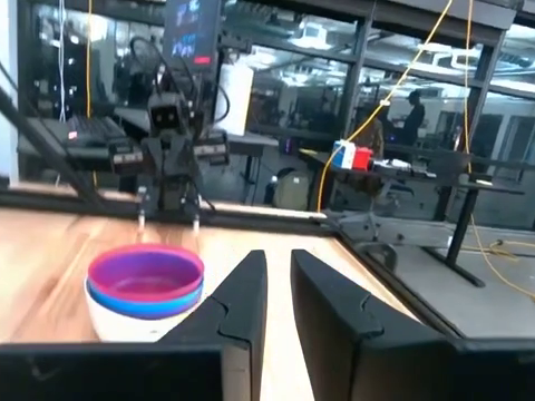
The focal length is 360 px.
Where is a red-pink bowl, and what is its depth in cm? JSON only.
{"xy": [144, 272], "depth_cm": 42.8}
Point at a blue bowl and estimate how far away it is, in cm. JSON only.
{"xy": [148, 311], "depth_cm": 32.5}
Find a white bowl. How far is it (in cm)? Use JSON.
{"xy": [119, 329], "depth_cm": 31.5}
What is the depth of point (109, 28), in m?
3.358
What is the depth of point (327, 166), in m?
2.797
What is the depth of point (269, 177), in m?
3.840
